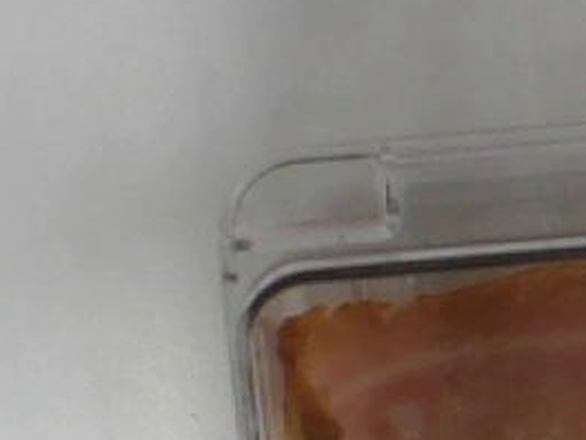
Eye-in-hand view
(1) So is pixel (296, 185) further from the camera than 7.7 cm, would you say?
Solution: yes
